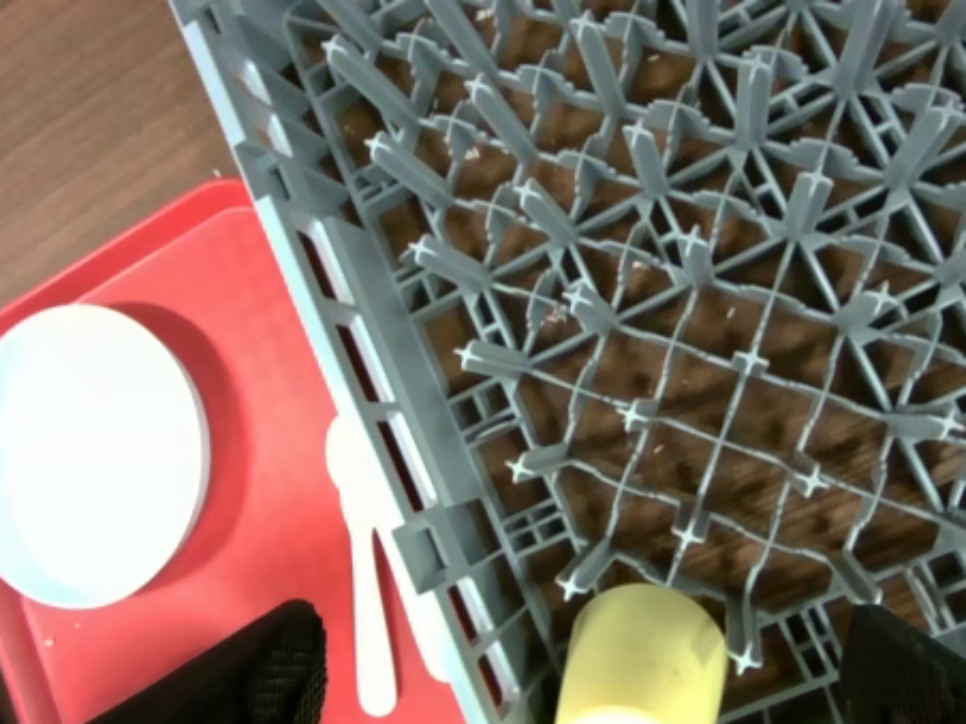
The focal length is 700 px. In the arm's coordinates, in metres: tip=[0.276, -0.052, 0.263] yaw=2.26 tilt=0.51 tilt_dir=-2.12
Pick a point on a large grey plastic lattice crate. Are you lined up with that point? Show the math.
Large grey plastic lattice crate: at (774, 278)
Where the gripper would land: (677, 478)
Offset right in the picture: about 0.050 m
Offset up in the picture: about 0.103 m
Picture right, in the arm's axes = (cos(yaw), sin(yaw)) = (cos(2.26), sin(2.26)) = (-0.636, 0.772)
Picture up, in the arm's axes = (-sin(yaw), cos(yaw)) = (-0.772, -0.636)
Move = offset right * picture right + offset up * picture up = 0.050 * (-0.636, 0.772) + 0.103 * (-0.772, -0.636) = (-0.111, -0.027) m
New position = tip + move = (0.276, -0.052) + (-0.111, -0.027) = (0.165, -0.079) m
Length of the move = sqrt((-0.111)^2 + (-0.027)^2) = 0.114 m
Lined up (within 0.02 m)? 0.114 >= 0.02, so no
